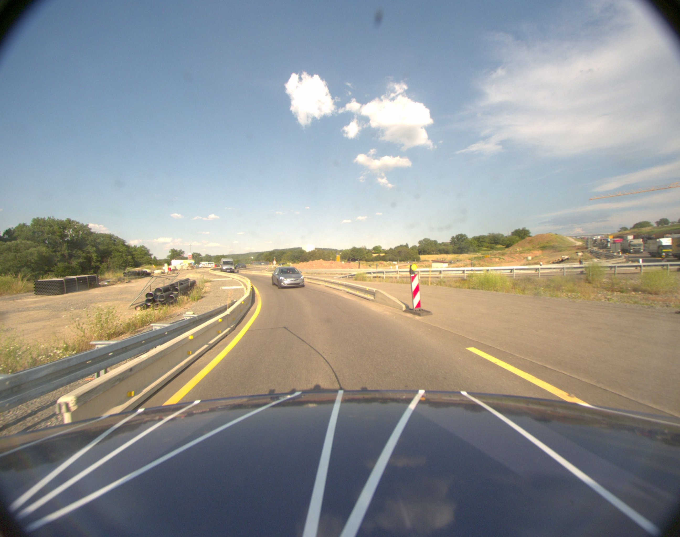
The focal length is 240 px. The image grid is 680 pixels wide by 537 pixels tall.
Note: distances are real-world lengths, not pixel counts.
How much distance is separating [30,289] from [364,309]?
2646 cm

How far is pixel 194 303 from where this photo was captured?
12269mm

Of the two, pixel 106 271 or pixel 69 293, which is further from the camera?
pixel 106 271

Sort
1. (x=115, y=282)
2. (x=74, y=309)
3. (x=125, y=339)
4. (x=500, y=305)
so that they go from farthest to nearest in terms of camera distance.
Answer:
(x=115, y=282), (x=74, y=309), (x=500, y=305), (x=125, y=339)

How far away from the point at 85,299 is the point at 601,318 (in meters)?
24.2

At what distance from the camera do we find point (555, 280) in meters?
16.1

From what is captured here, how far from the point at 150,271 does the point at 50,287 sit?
31.3 meters

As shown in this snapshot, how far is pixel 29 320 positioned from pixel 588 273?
3365 cm

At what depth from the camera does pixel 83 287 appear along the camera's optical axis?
19205 millimetres

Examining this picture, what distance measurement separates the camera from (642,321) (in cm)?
561

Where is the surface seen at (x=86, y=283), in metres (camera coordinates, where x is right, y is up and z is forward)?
(-21.04, -1.05, 19.72)

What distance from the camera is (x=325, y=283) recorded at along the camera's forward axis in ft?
55.2

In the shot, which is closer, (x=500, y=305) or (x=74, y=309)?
(x=500, y=305)

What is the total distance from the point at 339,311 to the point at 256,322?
284 centimetres

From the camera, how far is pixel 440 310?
7857 mm

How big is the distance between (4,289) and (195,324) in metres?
22.9

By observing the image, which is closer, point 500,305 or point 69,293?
point 500,305

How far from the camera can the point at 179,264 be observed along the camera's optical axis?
69.3 meters

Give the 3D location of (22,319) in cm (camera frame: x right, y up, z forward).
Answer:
(-1394, -212, 1044)

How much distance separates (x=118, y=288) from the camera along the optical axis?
2066cm

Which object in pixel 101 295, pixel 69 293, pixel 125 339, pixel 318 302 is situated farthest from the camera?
pixel 69 293

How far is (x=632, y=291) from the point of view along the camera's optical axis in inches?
571

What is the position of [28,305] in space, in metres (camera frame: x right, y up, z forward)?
(-17.35, -1.92, 13.24)
